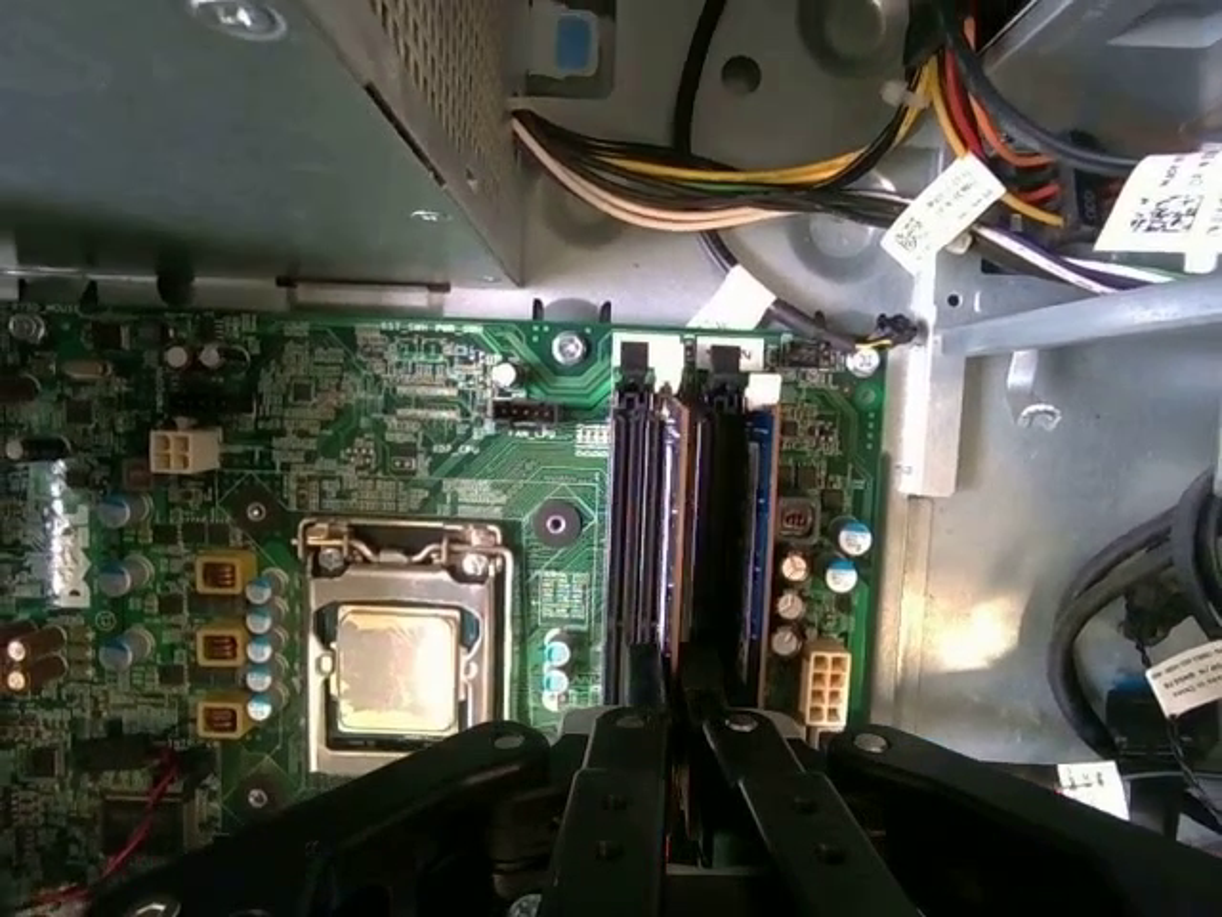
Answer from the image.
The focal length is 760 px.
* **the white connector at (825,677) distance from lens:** 18.1 centimeters.
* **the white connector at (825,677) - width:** 1.2 centimeters.
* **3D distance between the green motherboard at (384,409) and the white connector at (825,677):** 12.6 centimeters.
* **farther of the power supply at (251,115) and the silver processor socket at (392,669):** The silver processor socket.
